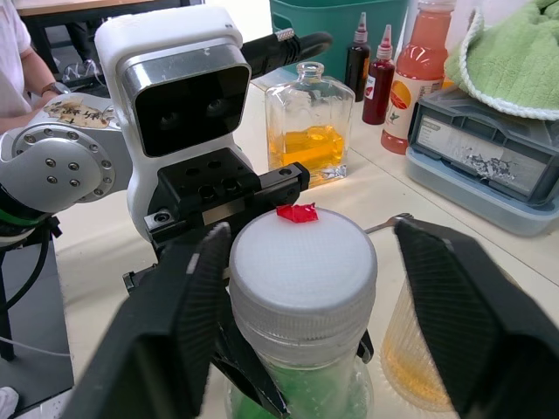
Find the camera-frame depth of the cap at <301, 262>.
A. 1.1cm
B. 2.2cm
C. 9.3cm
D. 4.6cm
C. 9.3cm

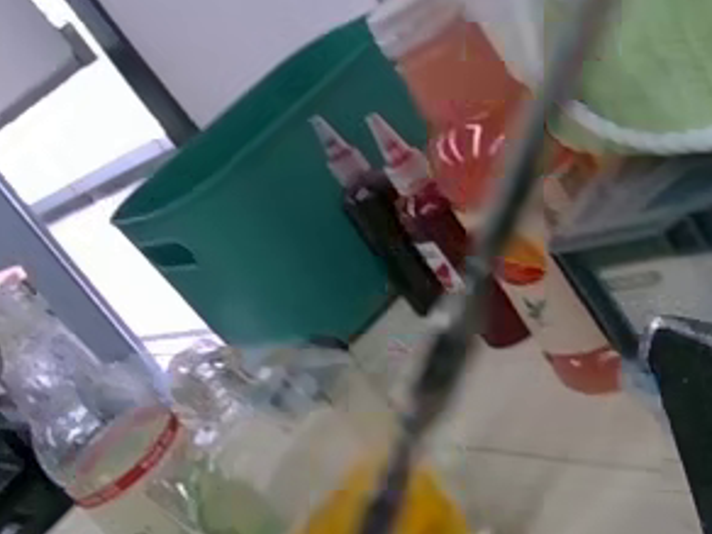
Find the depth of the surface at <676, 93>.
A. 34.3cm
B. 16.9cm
A. 34.3cm

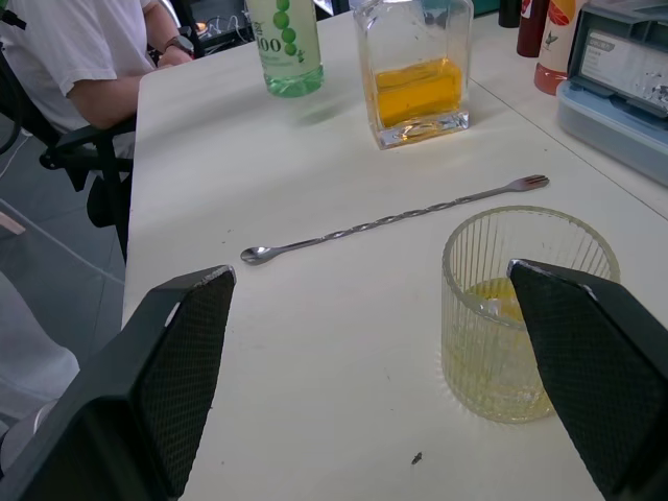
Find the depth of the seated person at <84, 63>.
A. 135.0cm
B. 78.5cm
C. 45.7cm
B. 78.5cm

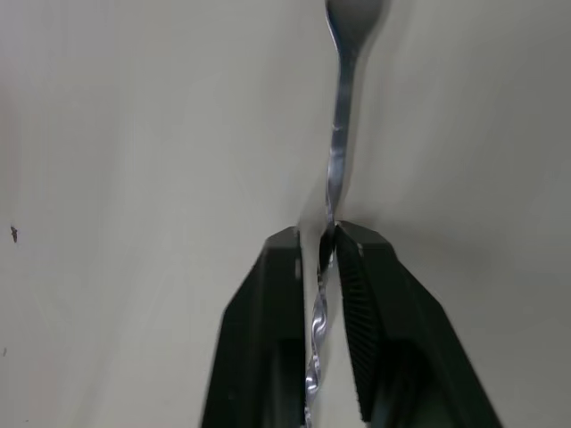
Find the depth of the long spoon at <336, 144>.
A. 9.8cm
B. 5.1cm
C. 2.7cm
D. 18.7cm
A. 9.8cm

